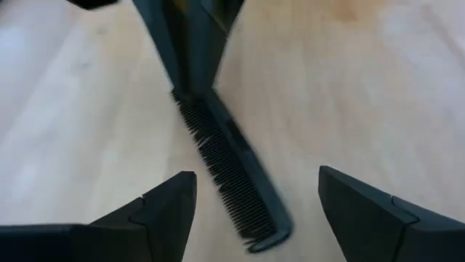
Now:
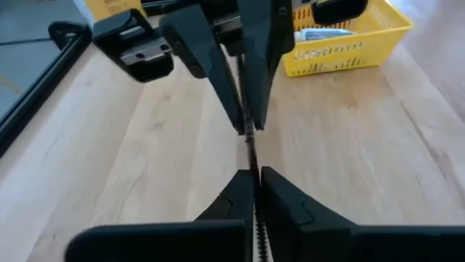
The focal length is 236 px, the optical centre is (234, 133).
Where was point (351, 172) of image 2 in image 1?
[342, 105]
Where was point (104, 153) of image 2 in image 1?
[12, 103]
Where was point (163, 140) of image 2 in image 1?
[87, 81]
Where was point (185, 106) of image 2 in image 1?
[123, 38]
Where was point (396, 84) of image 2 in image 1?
out of view
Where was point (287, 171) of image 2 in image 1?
[246, 109]
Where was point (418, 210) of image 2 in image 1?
[449, 157]
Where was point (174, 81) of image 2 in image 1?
[114, 11]
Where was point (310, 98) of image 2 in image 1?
[290, 14]
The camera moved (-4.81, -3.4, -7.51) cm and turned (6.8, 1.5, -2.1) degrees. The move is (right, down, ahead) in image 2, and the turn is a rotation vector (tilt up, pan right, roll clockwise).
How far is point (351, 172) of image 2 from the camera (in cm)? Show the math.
Match in image 1: (342, 105)
Lens distortion: small
Without the rotation = (342, 105) rotated by (-6.8, -1.5, 2.1) degrees = (334, 137)
Disparity in y = 137 - 172 = -35 px
Pixels from centre = 137 - 133 = 4 px
Depth = (focal length · move down - pixels from centre · move ahead) / disparity = (236 · (-3.4) - 4 · (-7.51)) / (-35) = (-802.4 - (-30.04)) / (-35) = -772.36 / (-35) = 22.1 cm
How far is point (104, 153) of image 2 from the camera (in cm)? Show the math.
Match in image 1: (12, 103)
Lens distortion: small
Without the rotation = (12, 103) rotated by (-6.8, -1.5, 2.1) degrees = (3, 122)
Disparity in x = 3 - 104 = -101 px
Pixels from centre = 3 - 234 = -231 px
Depth = (focal length · move right - pixels from centre · move ahead) / disparity = (236 · (-4.81) - (-231) · (-7.51)) / (-101) = (-1135.16 - 1734.81) / (-101) = -2869.97 / (-101) = 28.4 cm
